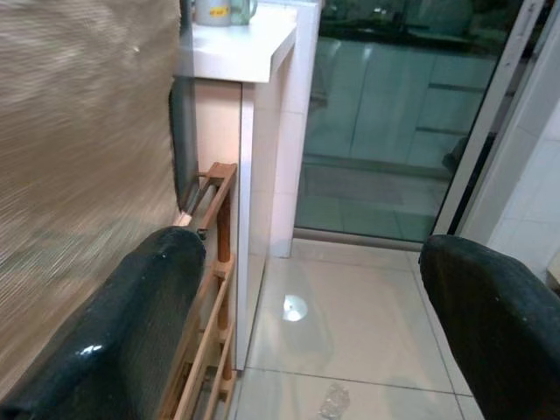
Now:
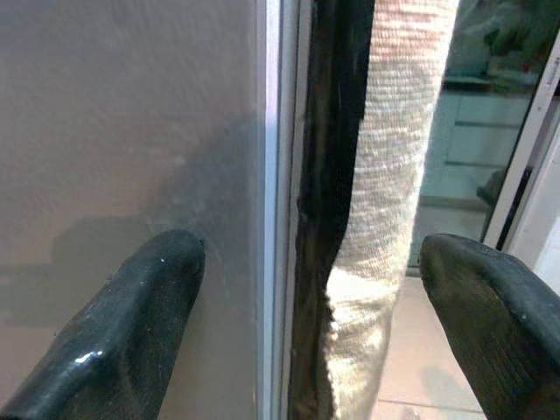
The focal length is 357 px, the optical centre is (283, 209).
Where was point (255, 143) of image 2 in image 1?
out of view
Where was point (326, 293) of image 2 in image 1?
out of view
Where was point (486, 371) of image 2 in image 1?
on the gripper
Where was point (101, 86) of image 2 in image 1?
out of view
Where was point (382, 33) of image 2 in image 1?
out of view
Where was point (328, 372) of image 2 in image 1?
out of view
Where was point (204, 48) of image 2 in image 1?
out of view
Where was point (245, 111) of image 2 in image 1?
out of view
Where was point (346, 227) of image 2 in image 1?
out of view
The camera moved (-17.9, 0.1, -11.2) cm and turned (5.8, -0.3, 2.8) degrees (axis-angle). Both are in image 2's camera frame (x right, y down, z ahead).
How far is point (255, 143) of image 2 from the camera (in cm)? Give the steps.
Match in image 1: out of view, so can't triangulate
Depth ≈ 9.0 cm
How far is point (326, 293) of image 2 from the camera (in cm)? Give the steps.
Match in image 1: out of view, so can't triangulate
Depth ≈ 9.6 cm
